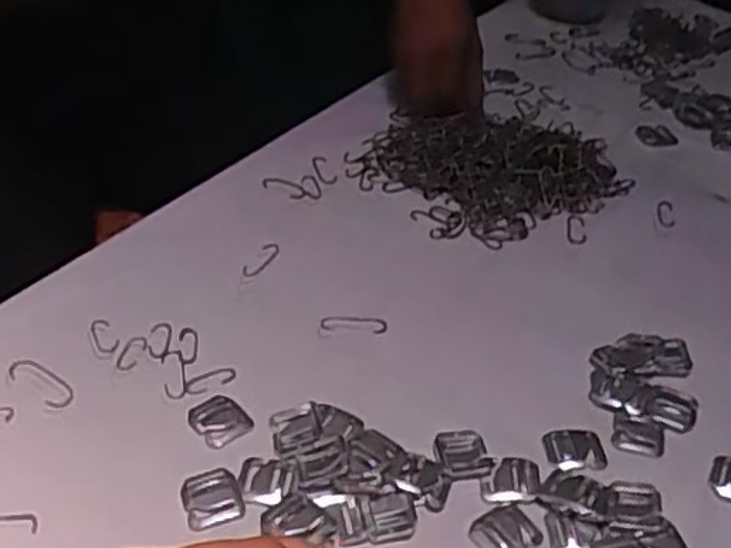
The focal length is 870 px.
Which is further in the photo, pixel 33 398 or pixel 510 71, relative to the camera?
pixel 510 71

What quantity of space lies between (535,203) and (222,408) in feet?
1.081

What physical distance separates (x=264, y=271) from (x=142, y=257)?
3.68 inches

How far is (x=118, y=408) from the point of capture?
1.773 feet

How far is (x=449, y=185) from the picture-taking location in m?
0.745

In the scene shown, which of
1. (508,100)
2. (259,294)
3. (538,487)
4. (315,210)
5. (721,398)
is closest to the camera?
(538,487)

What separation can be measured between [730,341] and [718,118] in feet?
1.121

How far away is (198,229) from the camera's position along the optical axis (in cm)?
68.7

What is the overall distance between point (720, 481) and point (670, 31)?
2.203ft

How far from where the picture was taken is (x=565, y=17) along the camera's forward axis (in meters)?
1.006

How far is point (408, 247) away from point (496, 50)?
0.383 metres

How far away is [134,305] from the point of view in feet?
1.989

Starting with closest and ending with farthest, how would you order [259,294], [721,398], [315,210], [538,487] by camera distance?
[538,487] < [721,398] < [259,294] < [315,210]

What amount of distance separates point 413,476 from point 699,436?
0.182 m

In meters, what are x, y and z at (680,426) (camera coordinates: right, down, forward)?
(0.197, 0.095, 0.545)

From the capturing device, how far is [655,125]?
2.781 feet

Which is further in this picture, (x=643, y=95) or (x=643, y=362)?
(x=643, y=95)

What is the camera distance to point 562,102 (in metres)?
0.870

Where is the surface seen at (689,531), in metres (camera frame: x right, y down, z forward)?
(0.180, 0.143, 0.486)

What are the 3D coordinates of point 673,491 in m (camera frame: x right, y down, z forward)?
(0.179, 0.126, 0.506)

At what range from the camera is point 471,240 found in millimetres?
695

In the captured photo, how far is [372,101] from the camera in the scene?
0.880m

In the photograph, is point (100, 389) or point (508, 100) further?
point (508, 100)
